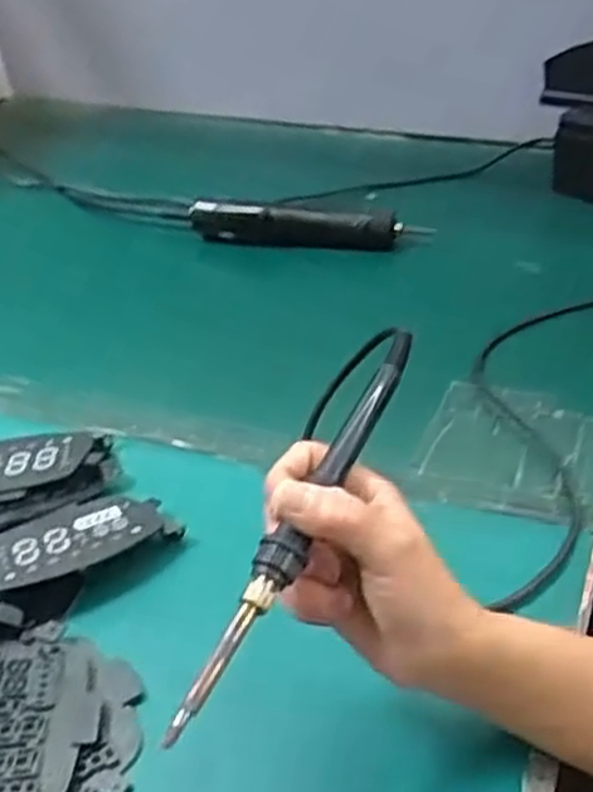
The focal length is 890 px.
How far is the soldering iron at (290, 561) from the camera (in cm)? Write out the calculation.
Edge pixels: (384, 331), (170, 748)
True span parallel to the image plane ≈ 20.2 cm
Span in the image = √((384 − 170)² + (748 − 331)²) = 469 px
Depth = focal length × true span ÷ span in the image = 890 × 20.2 ÷ 469 = 38.3 cm
